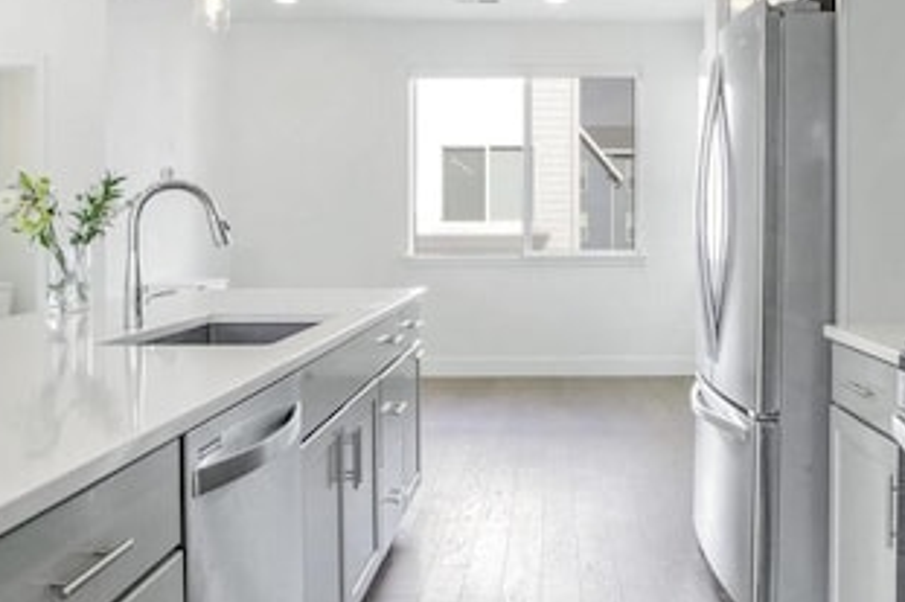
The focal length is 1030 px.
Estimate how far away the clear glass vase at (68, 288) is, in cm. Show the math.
Edge pixels: (68, 248), (67, 321)
True size ≈ 18.1 cm
Size in pixels = √((68 - 67)² + (321 - 248)²) = 73 px
Distance = focal length · true size / size in pixels = 1030 · 18.1 / 73 = 255.4 cm
